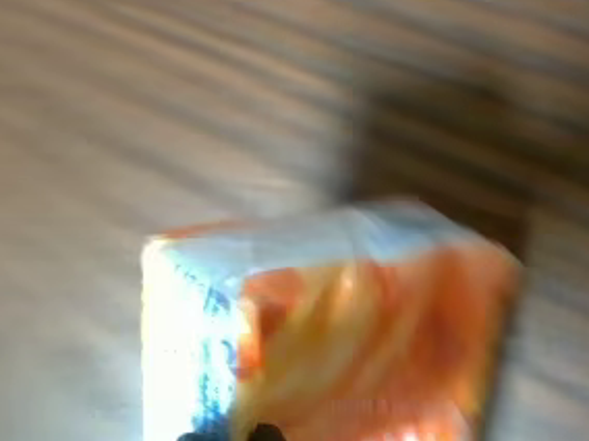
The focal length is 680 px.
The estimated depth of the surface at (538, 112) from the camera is 11.8 centimetres.
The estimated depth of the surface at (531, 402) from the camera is 12.7 centimetres.
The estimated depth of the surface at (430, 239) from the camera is 11.4 centimetres.
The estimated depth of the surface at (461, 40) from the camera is 12.0 centimetres.
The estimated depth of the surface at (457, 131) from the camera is 12.3 centimetres.
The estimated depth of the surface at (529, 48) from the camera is 11.7 centimetres.
